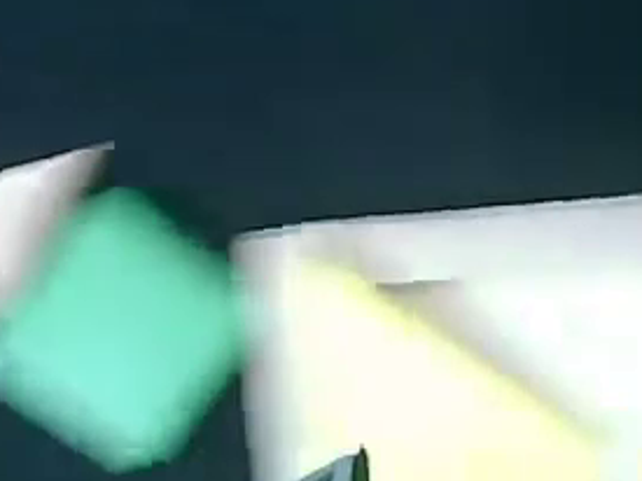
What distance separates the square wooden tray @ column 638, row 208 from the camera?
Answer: Roughly 19.0 centimetres.
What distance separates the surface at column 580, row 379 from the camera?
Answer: Roughly 19.6 centimetres.
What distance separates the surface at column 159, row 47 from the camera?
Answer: Roughly 19.5 centimetres.
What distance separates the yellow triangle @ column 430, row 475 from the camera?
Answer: Roughly 20.2 centimetres.
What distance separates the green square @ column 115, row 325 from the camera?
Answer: Roughly 20.1 centimetres.
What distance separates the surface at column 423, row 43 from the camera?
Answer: Roughly 19.0 centimetres.
